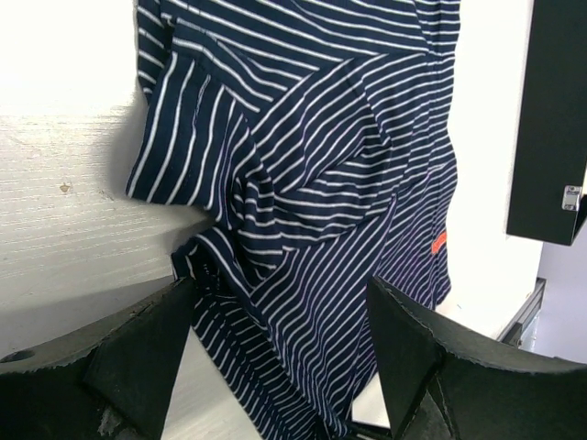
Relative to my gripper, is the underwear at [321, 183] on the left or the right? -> right
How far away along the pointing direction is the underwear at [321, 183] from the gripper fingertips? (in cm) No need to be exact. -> about 6 cm
